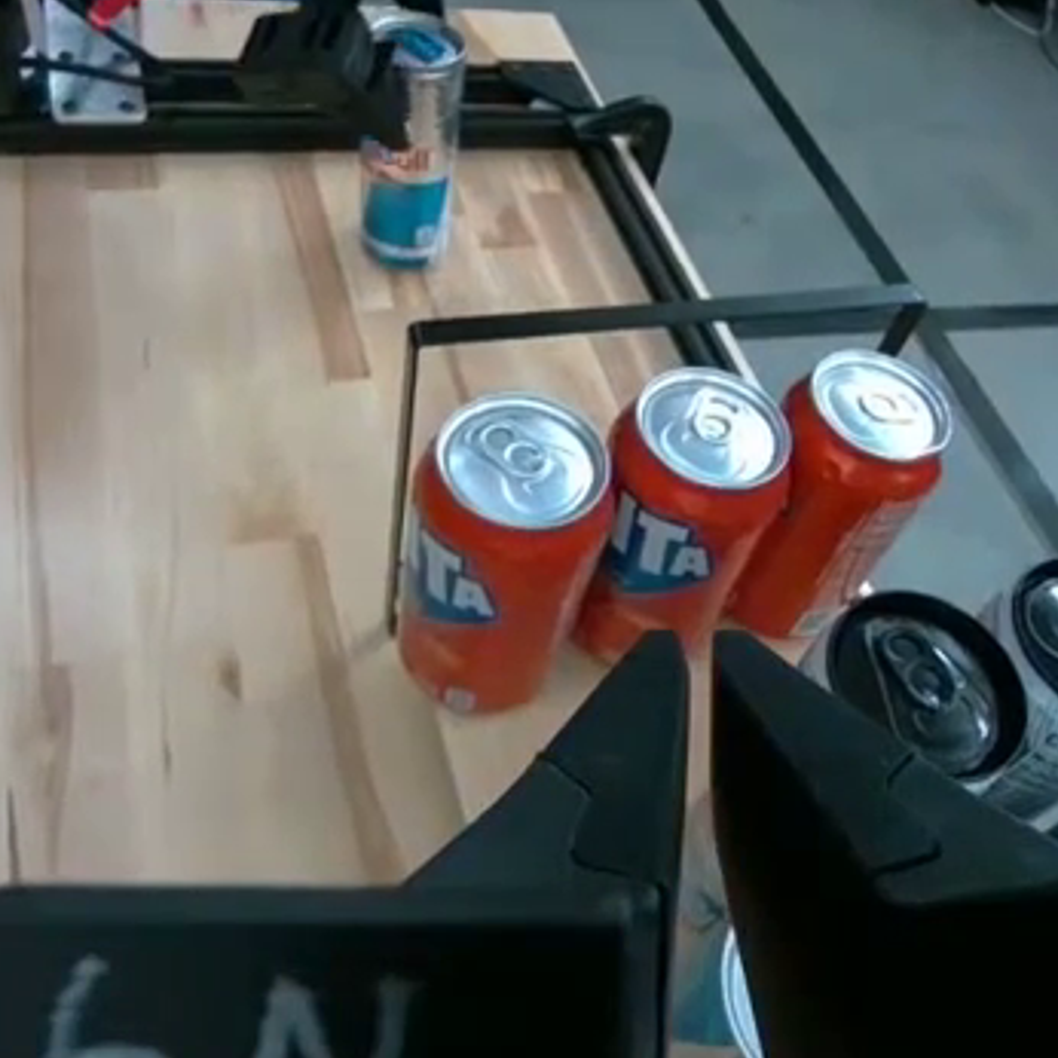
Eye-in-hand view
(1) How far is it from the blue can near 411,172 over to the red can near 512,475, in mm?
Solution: ~301 millimeters
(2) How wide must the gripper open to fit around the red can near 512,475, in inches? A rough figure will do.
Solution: ~2 inches
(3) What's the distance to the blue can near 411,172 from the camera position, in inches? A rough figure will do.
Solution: ~21 inches
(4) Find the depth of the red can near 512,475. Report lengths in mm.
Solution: ~305 millimeters
